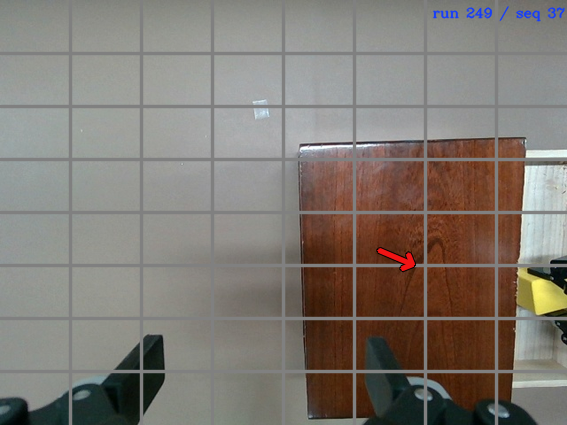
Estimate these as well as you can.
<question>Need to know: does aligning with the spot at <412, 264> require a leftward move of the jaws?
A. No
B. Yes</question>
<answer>A</answer>
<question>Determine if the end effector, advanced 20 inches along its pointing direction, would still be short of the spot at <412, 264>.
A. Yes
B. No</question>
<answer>B</answer>
